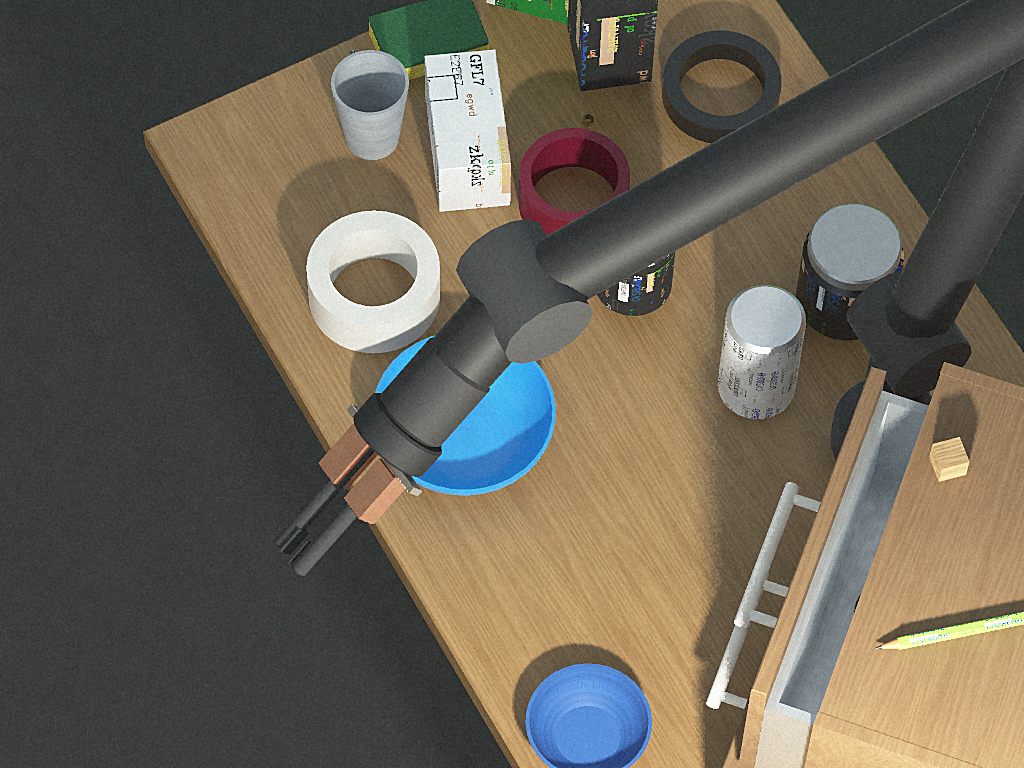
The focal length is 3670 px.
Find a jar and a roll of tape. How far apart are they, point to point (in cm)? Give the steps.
Jar: pixel (845, 264), depth ≈ 307.2 cm
Roll of tape: pixel (712, 50), depth ≈ 327.4 cm
Difference in the image plane ≈ 22.2 cm
Depth difference = 327.4 - 307.2 = 20.2 cm
Straight-line distance = √(difference in the image plane² + depth difference²) = √(22.2² + 20.2²) = 30.0 cm
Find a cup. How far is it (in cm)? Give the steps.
Position in the image: (370, 102)
Edges: (362, 51), (387, 154)
Apparent size = √((387 - 362)² + (154 - 51)²) = 106 px
Actual size ≈ 9.5 cm
Distance = focal length × actual size / apparent size = 3670 × 9.5 / 106 = 328.9 cm
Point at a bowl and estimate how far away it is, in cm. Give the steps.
Position in the image: (588, 718)
Edges: (526, 715), (651, 715)
Apparent size = 651 - 526 = 125 px
Actual size ≈ 10.0 cm
Distance = focal length × actual size / apparent size = 3670 × 10.0 / 125 = 293.6 cm
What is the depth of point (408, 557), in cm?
304.7
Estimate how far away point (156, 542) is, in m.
4.068
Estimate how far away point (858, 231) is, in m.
3.088
